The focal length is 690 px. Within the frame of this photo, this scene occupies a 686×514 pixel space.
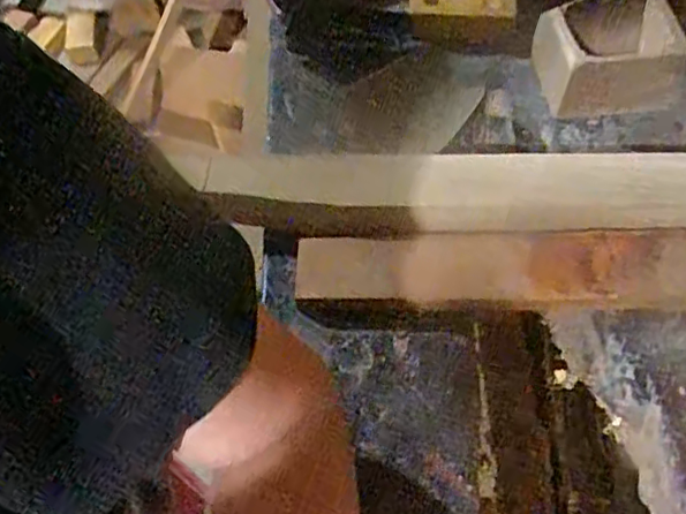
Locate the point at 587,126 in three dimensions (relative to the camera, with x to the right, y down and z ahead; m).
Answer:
(0.202, -0.108, 0.561)

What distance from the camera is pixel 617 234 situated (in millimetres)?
482

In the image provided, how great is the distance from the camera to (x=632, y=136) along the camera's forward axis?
556 mm

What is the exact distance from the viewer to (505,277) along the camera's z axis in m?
0.462

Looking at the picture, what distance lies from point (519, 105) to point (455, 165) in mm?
124

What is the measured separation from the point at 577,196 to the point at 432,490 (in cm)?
22.4

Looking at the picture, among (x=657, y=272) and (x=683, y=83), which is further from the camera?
(x=683, y=83)

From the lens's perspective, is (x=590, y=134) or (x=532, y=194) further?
(x=590, y=134)

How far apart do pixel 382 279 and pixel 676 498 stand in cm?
22.4

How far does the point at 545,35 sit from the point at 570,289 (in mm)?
262

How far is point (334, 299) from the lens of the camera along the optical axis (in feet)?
1.529

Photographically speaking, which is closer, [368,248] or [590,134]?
[368,248]

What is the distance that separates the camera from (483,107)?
599 mm

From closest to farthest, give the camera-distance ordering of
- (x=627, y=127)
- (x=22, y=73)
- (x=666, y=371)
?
(x=22, y=73), (x=666, y=371), (x=627, y=127)

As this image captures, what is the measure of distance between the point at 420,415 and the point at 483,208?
152mm

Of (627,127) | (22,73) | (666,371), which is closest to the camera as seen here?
(22,73)

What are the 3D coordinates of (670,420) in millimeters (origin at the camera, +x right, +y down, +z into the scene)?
(207, 103, 428)

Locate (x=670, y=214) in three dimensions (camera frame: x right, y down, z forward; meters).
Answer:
(0.234, -0.030, 0.484)

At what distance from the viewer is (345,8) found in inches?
28.01

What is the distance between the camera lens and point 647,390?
0.439 meters

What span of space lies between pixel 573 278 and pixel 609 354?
0.057m

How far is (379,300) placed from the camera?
18.15 inches

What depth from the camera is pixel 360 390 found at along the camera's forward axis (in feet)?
1.457
